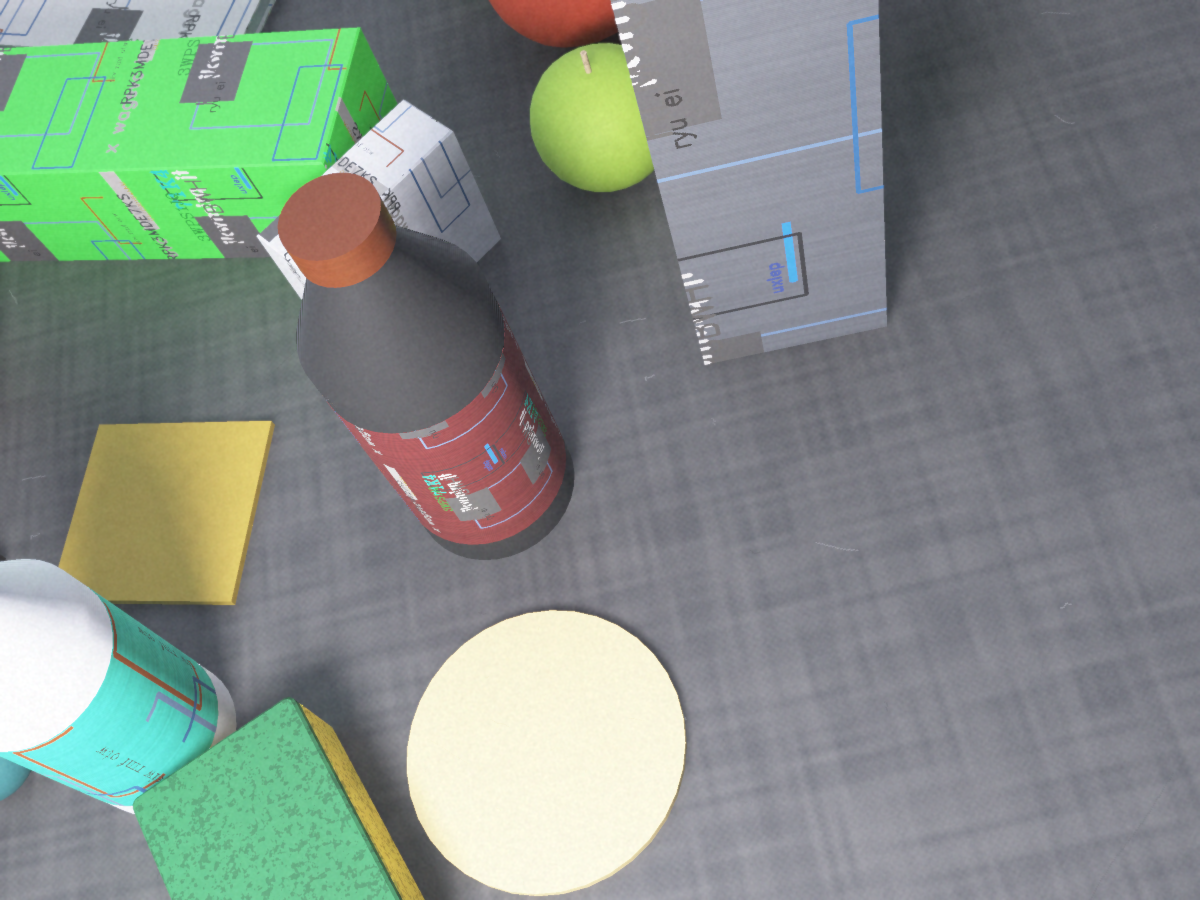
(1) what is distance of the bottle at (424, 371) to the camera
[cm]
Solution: 39.5 cm
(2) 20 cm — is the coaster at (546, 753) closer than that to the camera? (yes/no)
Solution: No
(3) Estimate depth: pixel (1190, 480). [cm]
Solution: 46.2 cm
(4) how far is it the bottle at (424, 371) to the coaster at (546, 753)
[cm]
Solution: 14.6 cm
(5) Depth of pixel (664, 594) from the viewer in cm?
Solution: 48.2 cm
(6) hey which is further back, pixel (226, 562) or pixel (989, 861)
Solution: Pixel (226, 562)
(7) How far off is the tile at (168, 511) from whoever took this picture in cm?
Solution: 53.7 cm
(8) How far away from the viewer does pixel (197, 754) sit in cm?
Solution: 46.8 cm
